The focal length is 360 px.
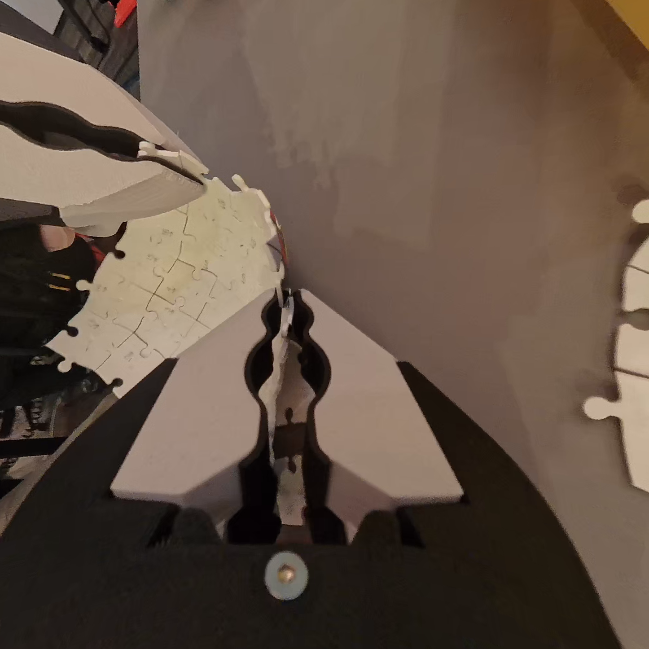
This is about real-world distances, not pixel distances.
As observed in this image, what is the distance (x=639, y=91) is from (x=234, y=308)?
157mm

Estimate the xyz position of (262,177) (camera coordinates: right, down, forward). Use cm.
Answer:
(-3.6, -8.3, 20.2)

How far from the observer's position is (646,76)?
0.362 ft

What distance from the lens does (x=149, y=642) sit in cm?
4.1

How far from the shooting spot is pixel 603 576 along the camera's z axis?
0.097 metres

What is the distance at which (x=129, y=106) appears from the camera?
0.134 meters

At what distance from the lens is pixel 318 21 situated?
0.197 metres

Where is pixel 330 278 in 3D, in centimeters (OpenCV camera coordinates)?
(0.1, -2.0, 16.2)

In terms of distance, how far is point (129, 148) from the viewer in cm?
14.1

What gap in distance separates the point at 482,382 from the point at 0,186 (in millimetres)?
173

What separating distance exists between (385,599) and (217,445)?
0.038 meters

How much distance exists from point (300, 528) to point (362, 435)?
0.095 m

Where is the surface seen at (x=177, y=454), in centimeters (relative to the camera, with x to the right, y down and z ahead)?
(-2.9, 2.5, 6.7)

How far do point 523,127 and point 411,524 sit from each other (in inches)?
5.01

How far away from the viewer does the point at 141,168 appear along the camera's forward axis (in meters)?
0.132

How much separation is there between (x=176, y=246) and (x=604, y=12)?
17.7 cm

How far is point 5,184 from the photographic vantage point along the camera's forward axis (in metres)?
0.113

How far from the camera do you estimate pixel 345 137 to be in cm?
17.1
